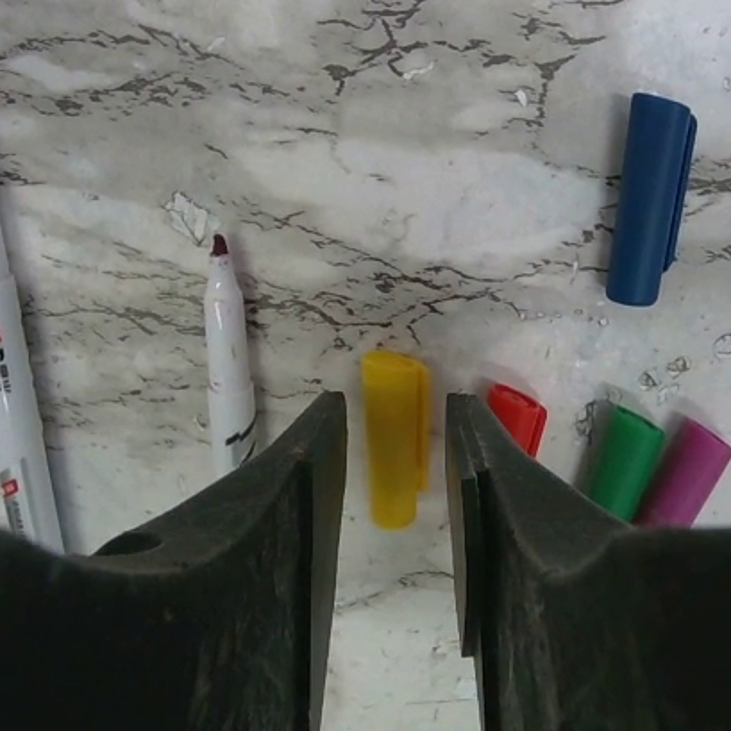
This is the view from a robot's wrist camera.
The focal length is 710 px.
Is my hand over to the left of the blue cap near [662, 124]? yes
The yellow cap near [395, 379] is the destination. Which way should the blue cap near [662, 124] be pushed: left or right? left
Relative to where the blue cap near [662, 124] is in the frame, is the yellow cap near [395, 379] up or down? down
